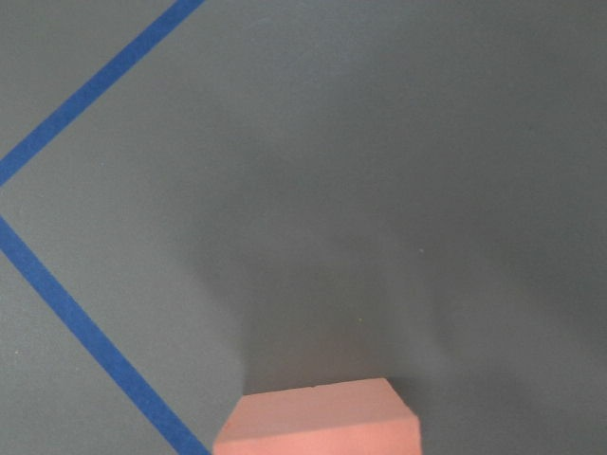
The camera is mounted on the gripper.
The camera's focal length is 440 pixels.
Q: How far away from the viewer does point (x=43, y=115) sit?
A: 21.2 cm.
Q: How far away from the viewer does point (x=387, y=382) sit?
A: 18.2 cm.
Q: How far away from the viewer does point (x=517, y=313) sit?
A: 19.4 cm.
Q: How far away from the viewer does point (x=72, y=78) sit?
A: 21.4 cm.
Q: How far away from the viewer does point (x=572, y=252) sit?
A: 19.6 cm.
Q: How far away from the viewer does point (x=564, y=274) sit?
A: 19.5 cm.
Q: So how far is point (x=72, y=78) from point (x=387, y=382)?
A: 20.4 cm.
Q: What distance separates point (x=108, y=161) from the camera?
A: 20.8 cm.
